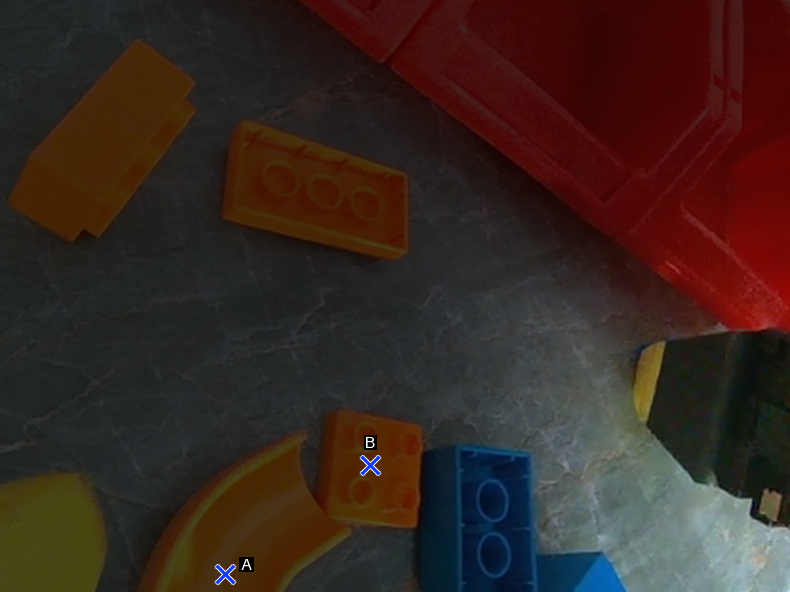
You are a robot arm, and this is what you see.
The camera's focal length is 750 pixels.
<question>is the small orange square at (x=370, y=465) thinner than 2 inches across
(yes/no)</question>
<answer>Yes.</answer>
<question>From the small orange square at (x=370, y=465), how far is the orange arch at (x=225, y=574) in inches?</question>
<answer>2.1 inches.</answer>
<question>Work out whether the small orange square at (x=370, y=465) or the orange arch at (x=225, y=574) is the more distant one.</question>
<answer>The small orange square.</answer>
